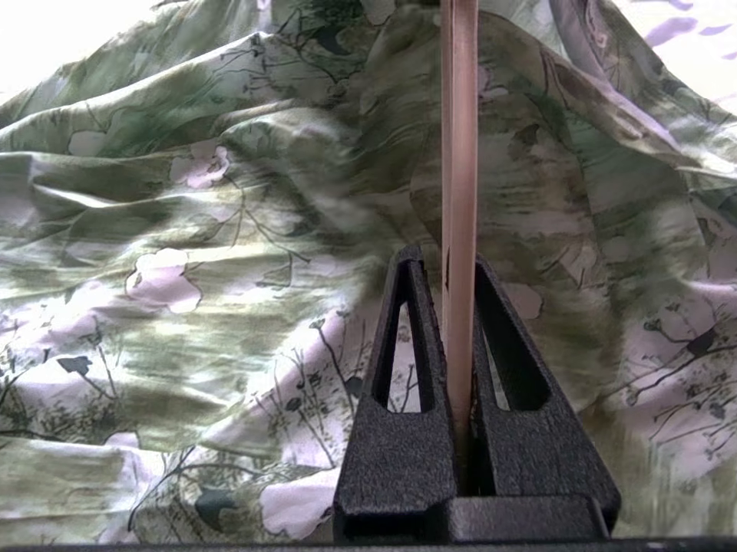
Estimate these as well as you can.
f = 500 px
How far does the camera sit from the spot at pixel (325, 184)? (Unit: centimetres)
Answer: Approx. 31.7 centimetres.
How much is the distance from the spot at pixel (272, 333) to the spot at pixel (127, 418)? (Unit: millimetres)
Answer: Approx. 89 millimetres.
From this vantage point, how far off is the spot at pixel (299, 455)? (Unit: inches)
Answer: Approx. 10.3 inches.
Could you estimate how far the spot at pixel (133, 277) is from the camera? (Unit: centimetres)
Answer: Approx. 30.1 centimetres.
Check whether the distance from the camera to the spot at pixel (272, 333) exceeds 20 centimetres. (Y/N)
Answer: Y.
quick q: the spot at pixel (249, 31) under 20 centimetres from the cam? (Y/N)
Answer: N.
